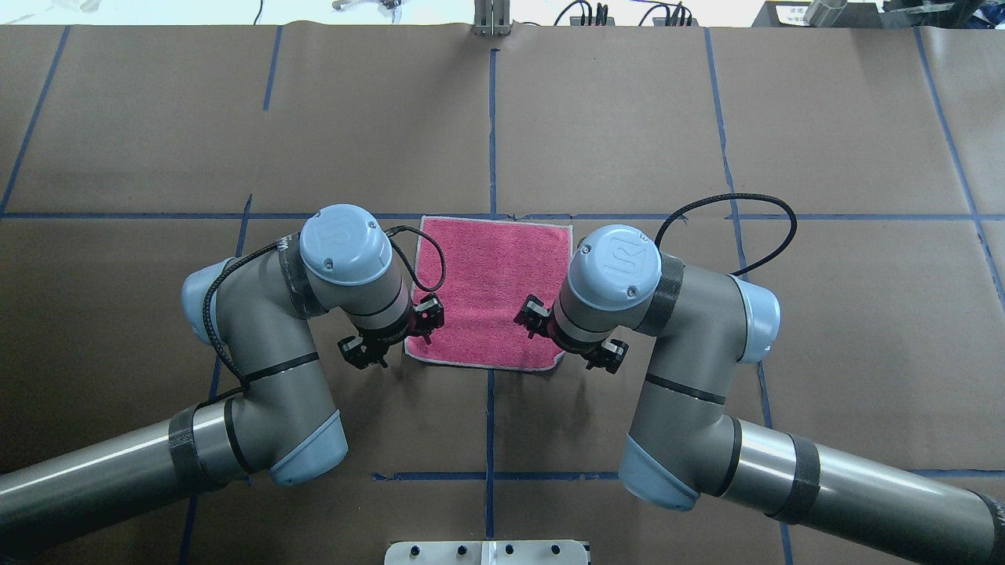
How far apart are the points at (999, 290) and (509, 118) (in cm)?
83.1
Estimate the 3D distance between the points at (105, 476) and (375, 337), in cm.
27.9
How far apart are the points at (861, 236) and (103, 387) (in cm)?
118.4
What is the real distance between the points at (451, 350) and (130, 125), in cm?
69.4
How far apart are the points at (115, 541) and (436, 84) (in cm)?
84.0
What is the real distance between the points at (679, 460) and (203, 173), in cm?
86.5
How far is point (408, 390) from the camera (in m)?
0.796
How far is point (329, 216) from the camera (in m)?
0.511
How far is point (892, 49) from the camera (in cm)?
102.8
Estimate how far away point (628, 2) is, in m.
1.202
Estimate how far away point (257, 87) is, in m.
0.983
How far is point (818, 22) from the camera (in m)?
1.072
